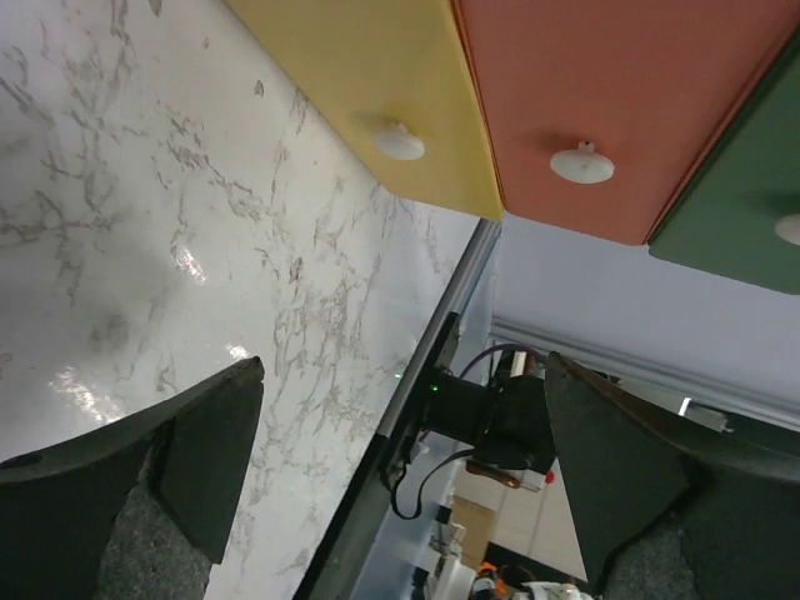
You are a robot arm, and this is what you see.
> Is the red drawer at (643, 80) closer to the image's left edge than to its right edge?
no
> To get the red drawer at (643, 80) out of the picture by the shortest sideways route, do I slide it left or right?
right
